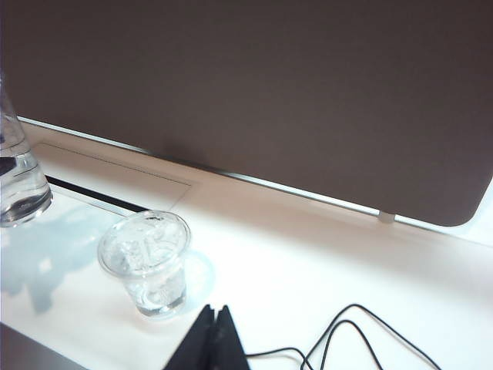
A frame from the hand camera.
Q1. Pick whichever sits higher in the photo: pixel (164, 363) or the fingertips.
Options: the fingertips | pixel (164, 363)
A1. the fingertips

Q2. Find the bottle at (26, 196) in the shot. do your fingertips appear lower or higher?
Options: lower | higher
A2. lower

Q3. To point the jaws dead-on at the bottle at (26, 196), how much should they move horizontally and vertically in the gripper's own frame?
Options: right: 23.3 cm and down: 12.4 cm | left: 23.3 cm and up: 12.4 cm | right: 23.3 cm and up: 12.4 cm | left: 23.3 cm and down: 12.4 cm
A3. left: 23.3 cm and down: 12.4 cm

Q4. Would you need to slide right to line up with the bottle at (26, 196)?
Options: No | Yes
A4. No

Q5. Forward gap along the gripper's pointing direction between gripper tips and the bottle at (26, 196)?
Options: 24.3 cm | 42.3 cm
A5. 24.3 cm

